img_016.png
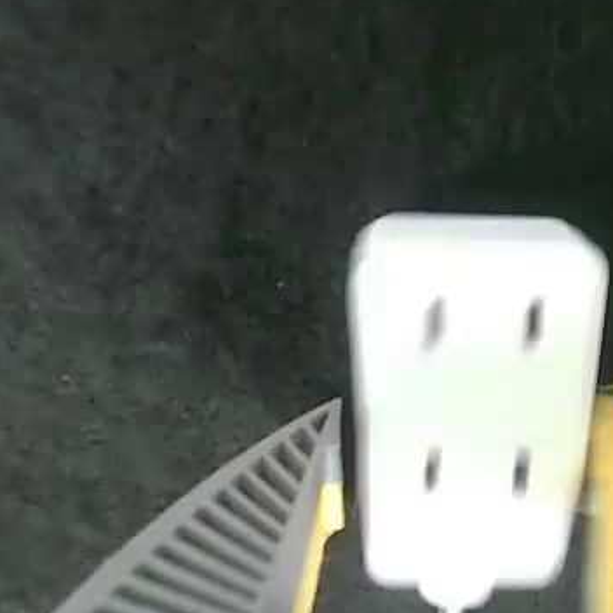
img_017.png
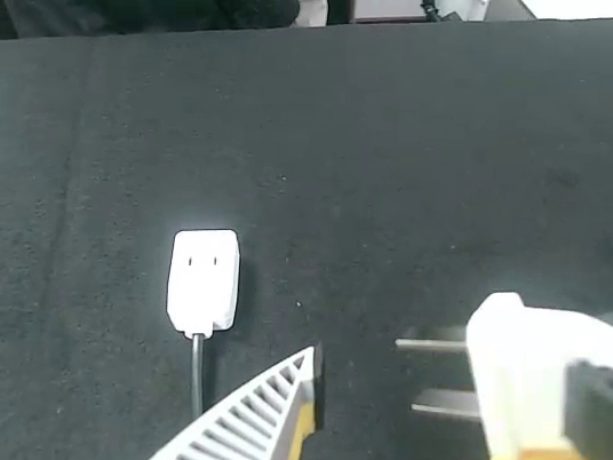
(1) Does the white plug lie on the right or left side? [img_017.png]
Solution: left
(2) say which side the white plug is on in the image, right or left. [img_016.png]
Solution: right
